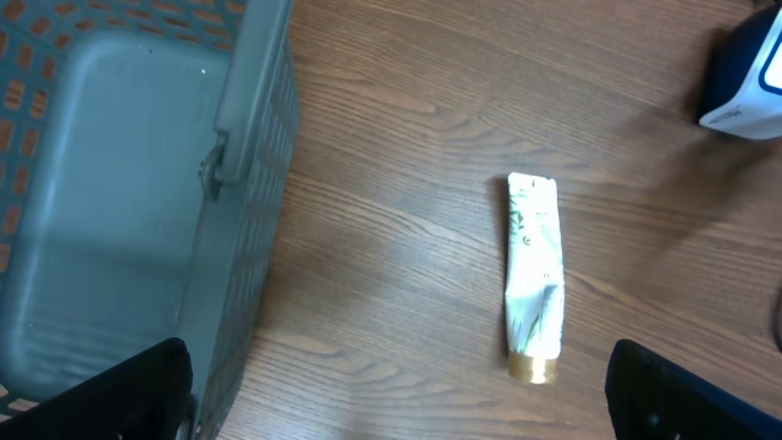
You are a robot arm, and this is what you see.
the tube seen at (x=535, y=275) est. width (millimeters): 60
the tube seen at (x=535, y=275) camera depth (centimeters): 40.2
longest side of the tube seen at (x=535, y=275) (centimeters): 21.1
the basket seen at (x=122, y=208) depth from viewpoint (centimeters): 40.0
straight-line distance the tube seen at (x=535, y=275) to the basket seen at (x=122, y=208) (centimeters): 42.5
